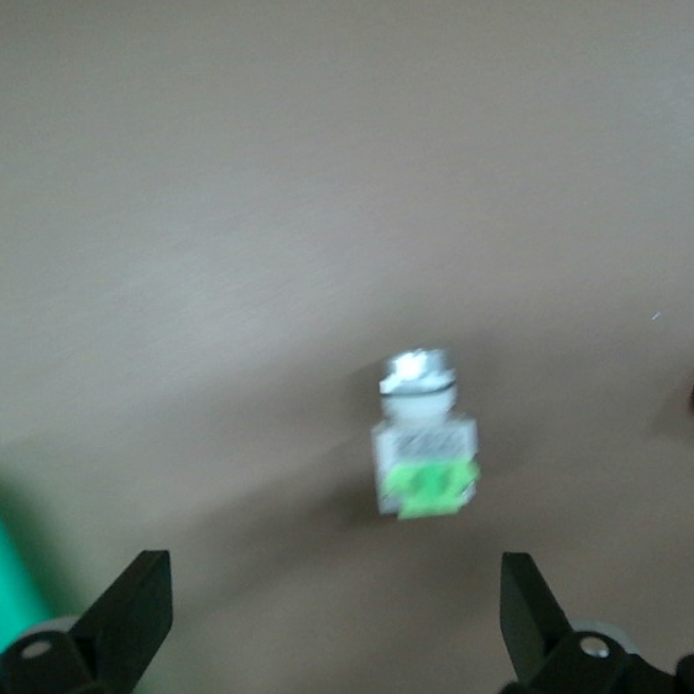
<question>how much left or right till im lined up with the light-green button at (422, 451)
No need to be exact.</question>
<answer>3 centimetres to the right</answer>
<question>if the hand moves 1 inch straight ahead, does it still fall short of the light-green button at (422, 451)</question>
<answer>Yes</answer>
